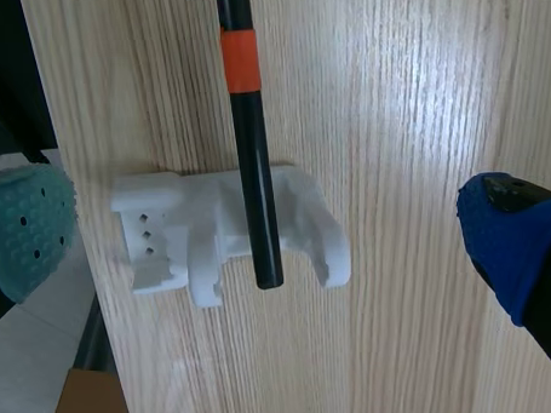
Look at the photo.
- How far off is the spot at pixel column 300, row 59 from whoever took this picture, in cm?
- 19.3cm
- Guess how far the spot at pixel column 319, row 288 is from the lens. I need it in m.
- 0.246m
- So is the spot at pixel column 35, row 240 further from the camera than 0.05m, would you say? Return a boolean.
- True
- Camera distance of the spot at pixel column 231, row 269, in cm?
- 23.2cm
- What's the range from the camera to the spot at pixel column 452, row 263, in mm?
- 252mm
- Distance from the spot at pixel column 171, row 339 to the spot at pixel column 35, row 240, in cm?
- 15.8cm
